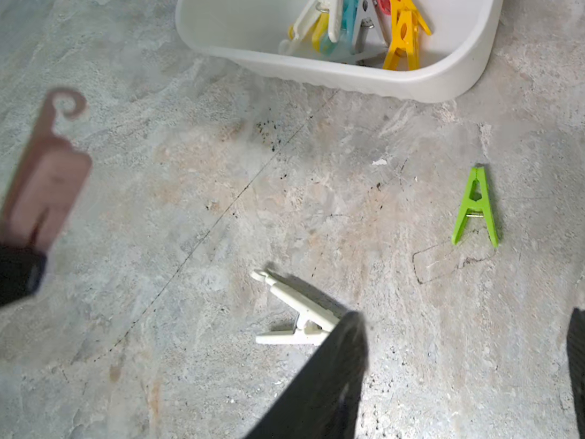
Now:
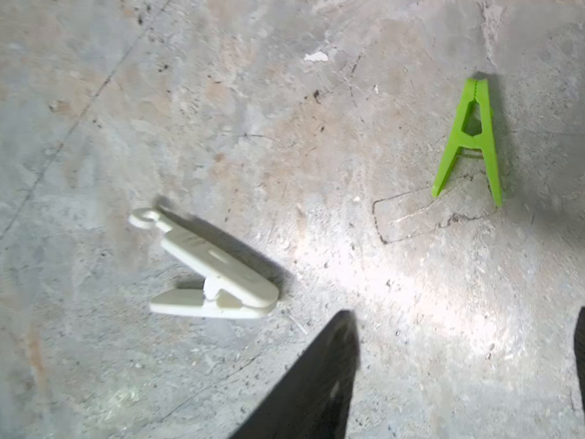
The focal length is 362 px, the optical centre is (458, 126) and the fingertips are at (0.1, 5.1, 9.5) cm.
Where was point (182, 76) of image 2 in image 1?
[295, 181]
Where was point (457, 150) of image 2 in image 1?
[466, 211]
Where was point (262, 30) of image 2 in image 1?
[347, 149]
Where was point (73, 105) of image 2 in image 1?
[221, 204]
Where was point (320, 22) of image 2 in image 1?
[383, 142]
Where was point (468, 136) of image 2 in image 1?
[473, 201]
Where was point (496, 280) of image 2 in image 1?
[498, 304]
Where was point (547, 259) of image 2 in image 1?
[531, 285]
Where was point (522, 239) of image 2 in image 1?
[513, 272]
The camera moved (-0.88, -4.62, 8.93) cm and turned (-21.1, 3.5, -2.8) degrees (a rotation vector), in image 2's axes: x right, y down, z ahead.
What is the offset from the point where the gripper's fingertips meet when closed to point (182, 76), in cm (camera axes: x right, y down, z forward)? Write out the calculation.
Match in image 1: (295, 181)
Lens distortion: small
Corrected for the turn = (295, 181) rotated by (21.1, -3.5, 2.8) degrees = (265, 37)
Parallax in x = 265 - 182 = 83 px
Pixels from centre = 265 - 458 = -193 px
Depth = (focal length * move right - pixels from centre * move ahead) / parallax = (362 * (-0.88) - (-193) * 8.93) / 83 = (-318.56 - (-1723.49)) / 83 = 1404.93 / 83 = 16.9 cm
Right of the camera = (x - centre x) * depth / focal length = (182 - 458) * 16.9 / 362 = -12.9 cm
Down from the camera = (y - centre y) * depth / focal length = (76 - 126) * 16.9 / 362 = -2.3 cm
Offset = (right, down, depth) - fingertips = (-12.9, -2.3, 16.9) - (0.1, 5.1, 9.5) = (-13.0, -7.4, 7.4) cm
Between the fingers? no
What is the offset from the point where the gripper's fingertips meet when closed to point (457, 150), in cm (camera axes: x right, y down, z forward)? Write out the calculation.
Match in image 1: (466, 211)
Lens distortion: small, but non-square pixels can throw off triangulation
Estimated depth: about 15.0 cm
Right of the camera = (x - centre x) * depth / focal length = (457 - 458) * 15.0 / 362 = 0.0 cm
Down from the camera = (y - centre y) * depth / focal length = (150 - 126) * 15.0 / 362 = 1.0 cm
Offset = (right, down, depth) - fingertips = (0.0, 1.0, 15.0) - (0.1, 5.1, 9.5) = (-0.1, -4.1, 5.5) cm
Between the fingers? no
